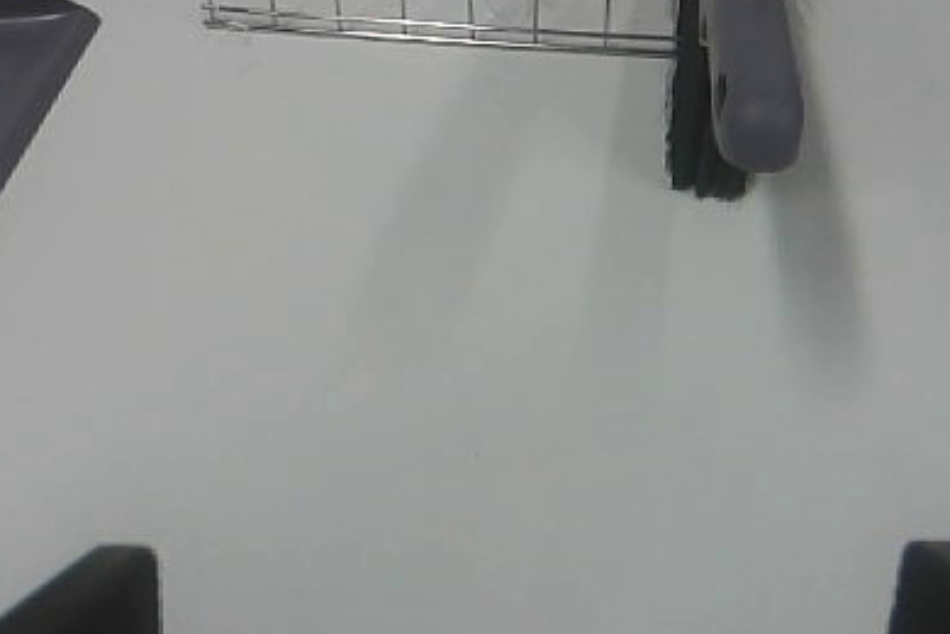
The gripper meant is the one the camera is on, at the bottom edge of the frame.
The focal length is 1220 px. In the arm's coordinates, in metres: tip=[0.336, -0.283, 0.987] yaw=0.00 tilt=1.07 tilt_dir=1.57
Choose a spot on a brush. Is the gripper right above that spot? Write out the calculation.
Brush: at (734, 91)
Where the gripper would land: below the picture
Offset right in the picture ≈ 0.074 m
Offset up in the picture ≈ 0.248 m
Picture right, in the arm's axes = (cos(yaw), sin(yaw)) = (cos(0.00), sin(0.00)) = (1.000, 0.000)
Picture up, in the arm's axes = (-sin(yaw), cos(yaw)) = (0.000, 1.000)
Move = offset right × picture right + offset up × picture up = 0.074 × (1.000, 0.000) + 0.248 × (0.000, 1.000) = (0.074, 0.248) m
New position = tip + move = (0.336, -0.283) + (0.074, 0.248) = (0.410, -0.035) m
Length of the move = √(0.074² + 0.248²) = 0.259 m
Lined up (within 0.02 m)? 0.259 ≥ 0.02, so no
